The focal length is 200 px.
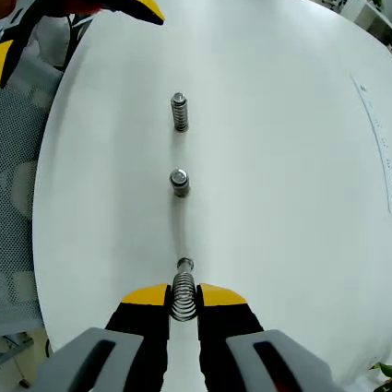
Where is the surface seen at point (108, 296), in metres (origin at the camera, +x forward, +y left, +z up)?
(0.188, 0.100, -0.118)

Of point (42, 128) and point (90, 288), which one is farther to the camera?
point (42, 128)

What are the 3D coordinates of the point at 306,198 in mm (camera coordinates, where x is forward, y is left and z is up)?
(211, -136, -4)

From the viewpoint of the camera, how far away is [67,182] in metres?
0.206

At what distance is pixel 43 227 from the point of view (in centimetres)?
19.6

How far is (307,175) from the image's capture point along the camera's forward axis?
0.216m

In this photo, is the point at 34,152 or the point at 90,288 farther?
the point at 34,152

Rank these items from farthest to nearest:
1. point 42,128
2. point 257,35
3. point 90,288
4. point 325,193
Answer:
point 257,35 → point 42,128 → point 325,193 → point 90,288

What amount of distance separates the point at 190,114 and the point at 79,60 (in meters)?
0.247

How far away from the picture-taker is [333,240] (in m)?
0.204

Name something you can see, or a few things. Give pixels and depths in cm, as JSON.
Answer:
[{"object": "spring", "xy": [182, 296], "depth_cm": 10.3}]

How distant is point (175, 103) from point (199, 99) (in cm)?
7.8

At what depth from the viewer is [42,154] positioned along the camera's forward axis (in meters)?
0.211

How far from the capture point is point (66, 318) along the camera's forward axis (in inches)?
7.05

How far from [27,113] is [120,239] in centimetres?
25.5

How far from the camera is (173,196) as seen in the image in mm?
208

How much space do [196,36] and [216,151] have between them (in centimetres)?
22.3

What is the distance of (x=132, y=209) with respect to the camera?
0.671ft
